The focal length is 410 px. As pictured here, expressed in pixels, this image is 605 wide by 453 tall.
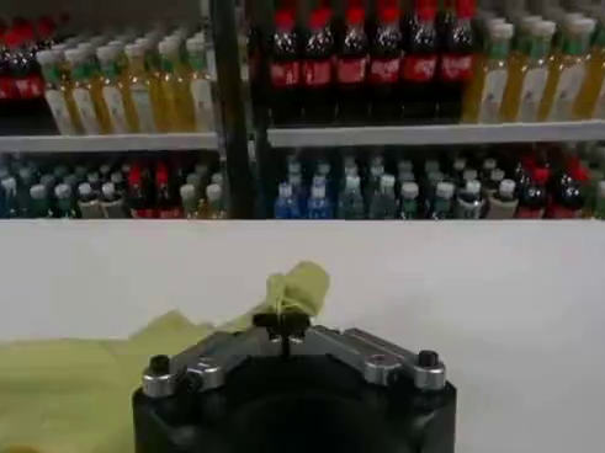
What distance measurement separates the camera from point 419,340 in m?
0.318

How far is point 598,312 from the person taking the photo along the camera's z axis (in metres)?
0.342

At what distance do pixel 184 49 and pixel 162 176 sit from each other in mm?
310

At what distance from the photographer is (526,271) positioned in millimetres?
387

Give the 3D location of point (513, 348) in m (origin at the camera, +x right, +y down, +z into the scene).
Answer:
(0.154, 0.090, 0.310)

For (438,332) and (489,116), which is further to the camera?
(489,116)

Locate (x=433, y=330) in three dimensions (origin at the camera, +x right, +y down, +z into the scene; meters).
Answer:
(0.102, 0.082, 0.327)

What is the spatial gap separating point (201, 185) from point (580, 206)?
35.37 inches

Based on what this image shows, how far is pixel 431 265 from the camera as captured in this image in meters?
0.396

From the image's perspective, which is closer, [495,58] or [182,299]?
[182,299]

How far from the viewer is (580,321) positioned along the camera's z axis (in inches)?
13.10

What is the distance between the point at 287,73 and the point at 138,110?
1.179 ft

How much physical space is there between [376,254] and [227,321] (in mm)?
164

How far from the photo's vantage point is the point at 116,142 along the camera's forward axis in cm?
94.5

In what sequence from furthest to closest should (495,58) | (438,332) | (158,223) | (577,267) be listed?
1. (495,58)
2. (158,223)
3. (577,267)
4. (438,332)

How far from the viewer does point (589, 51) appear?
2.777 feet

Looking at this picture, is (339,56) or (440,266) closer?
(440,266)

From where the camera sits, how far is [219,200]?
3.376ft

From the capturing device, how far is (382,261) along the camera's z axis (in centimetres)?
40.3

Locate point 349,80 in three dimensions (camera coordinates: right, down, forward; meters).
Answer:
(0.097, -0.310, 0.884)

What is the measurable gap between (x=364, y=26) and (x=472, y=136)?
32.5 cm

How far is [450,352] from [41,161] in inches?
50.34

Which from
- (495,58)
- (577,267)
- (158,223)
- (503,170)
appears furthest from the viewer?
(503,170)
